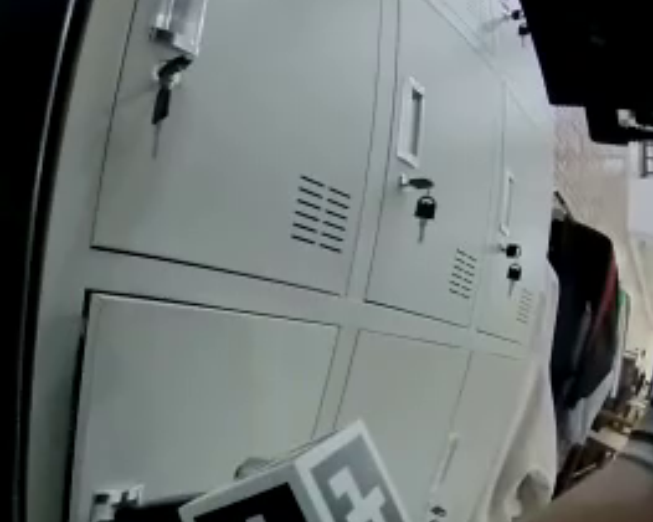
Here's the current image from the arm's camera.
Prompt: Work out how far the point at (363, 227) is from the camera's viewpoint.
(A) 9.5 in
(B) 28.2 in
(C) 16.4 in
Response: C

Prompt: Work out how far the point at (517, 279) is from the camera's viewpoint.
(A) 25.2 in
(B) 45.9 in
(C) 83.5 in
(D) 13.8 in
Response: A

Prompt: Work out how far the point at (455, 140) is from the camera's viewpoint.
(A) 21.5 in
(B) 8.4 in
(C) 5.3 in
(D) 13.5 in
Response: A

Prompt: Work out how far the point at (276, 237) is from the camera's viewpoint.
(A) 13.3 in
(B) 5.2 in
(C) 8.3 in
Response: A

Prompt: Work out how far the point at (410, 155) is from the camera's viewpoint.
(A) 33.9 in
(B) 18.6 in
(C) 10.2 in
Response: B

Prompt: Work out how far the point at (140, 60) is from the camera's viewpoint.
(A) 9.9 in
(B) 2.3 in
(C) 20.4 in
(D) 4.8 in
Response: A

